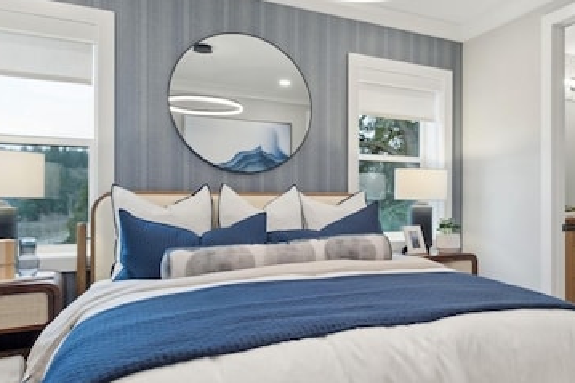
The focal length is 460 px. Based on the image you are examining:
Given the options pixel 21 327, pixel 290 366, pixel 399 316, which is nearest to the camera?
pixel 290 366

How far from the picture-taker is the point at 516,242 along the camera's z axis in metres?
3.49

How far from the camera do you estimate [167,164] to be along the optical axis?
3344 millimetres

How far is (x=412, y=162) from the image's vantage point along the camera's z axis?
13.5 ft

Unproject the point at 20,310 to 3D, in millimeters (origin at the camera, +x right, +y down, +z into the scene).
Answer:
(-1334, 613, 2645)

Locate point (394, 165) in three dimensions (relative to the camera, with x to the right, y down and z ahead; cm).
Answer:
(99, -23, 407)

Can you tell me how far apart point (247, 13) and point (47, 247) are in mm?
2079

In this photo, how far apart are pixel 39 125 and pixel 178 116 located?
31.8 inches

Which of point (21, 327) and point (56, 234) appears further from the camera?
point (56, 234)

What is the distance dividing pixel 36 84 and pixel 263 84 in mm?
1415

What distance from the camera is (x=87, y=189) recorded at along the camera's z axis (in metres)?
3.25

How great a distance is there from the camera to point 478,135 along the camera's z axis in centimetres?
396

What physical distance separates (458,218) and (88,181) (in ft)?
9.86

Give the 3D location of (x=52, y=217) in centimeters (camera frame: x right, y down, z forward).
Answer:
(-144, 17, 322)

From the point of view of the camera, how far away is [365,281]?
2.10 m

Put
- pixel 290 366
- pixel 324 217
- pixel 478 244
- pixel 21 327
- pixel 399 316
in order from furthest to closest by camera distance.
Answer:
pixel 478 244
pixel 324 217
pixel 21 327
pixel 399 316
pixel 290 366

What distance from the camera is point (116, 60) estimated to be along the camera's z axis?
324 centimetres

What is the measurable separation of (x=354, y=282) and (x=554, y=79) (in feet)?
7.77

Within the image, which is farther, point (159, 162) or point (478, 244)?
point (478, 244)

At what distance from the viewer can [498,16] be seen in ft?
12.1

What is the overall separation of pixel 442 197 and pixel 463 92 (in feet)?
3.82

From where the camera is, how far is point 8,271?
8.97ft
